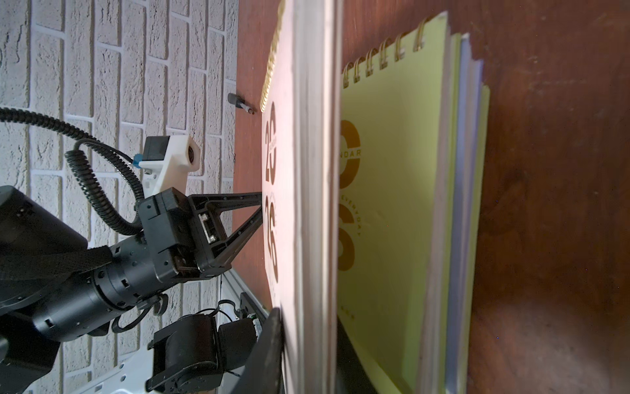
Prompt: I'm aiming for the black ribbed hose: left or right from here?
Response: Left

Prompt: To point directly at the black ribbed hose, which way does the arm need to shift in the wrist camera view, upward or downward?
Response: Up

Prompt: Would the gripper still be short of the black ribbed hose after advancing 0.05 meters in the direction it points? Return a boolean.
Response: True

